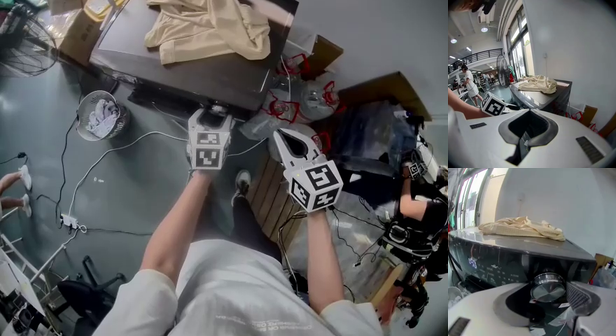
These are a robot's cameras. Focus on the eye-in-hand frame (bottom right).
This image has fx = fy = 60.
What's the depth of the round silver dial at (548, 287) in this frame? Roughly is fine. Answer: Roughly 98 mm.
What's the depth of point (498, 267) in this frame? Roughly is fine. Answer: Roughly 111 mm.
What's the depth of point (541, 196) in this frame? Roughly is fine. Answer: Roughly 638 mm.
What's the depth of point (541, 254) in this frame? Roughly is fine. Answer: Roughly 98 mm.
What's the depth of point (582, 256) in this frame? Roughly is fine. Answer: Roughly 97 mm.
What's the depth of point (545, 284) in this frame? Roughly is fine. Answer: Roughly 98 mm.
